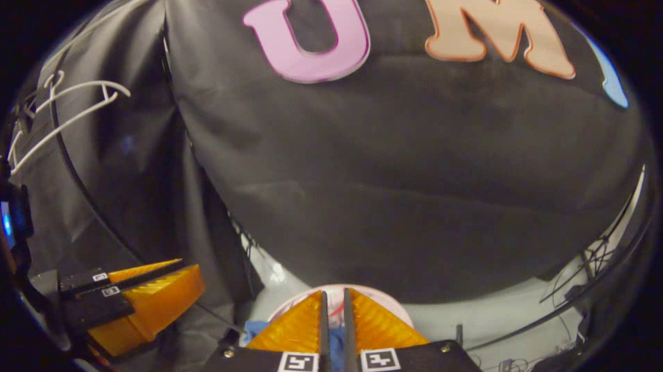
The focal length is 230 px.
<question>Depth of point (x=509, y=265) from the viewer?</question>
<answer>0.474 m</answer>
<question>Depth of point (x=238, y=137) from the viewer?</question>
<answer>0.543 m</answer>
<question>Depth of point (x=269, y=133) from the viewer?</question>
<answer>0.511 m</answer>
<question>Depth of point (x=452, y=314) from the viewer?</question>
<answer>0.634 m</answer>
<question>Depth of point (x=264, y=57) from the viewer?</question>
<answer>0.408 m</answer>
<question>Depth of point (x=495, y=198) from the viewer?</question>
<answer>0.400 m</answer>
